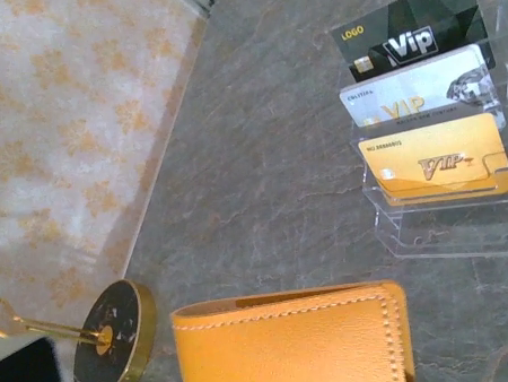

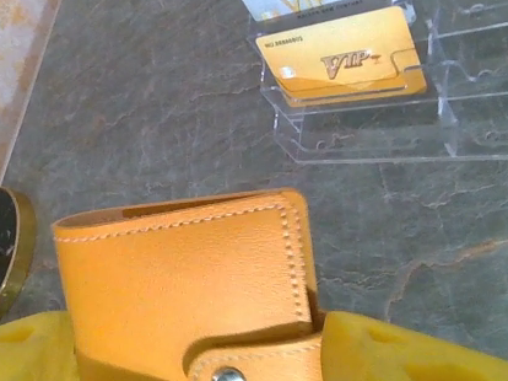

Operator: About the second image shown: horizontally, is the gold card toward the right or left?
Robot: right
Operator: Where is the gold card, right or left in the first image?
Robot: right
